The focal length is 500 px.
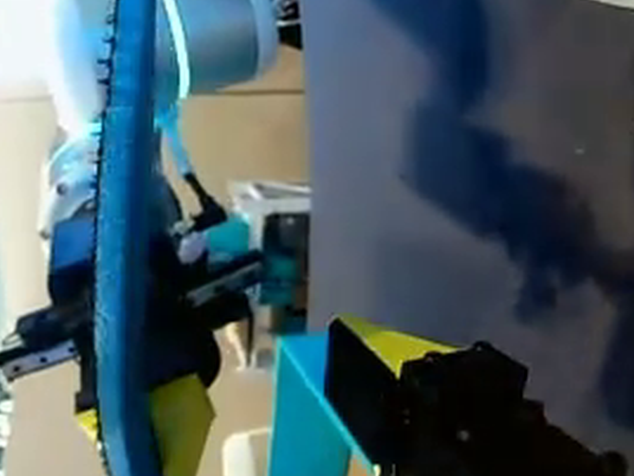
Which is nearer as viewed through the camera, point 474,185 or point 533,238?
point 533,238

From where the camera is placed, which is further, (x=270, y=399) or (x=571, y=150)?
(x=270, y=399)

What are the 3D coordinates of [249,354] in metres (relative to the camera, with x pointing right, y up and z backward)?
(-0.262, -0.493, -2.087)

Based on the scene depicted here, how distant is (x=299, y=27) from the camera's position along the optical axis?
1585 mm

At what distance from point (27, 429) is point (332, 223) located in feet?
7.26

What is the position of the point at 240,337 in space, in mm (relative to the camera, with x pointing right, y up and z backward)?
(-313, -432, -2136)

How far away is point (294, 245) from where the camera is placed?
2089 mm

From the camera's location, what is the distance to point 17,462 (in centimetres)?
202.6

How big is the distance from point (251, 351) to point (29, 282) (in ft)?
3.86

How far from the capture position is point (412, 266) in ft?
2.03

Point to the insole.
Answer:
[136, 268]

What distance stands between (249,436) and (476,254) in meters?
2.21

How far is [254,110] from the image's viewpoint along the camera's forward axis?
2.29 metres

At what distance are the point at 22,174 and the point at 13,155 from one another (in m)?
0.10

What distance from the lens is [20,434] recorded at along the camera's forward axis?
7.022 ft

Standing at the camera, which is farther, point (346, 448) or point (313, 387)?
point (346, 448)

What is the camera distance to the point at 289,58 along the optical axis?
7.471 ft

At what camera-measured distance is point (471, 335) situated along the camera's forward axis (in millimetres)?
495
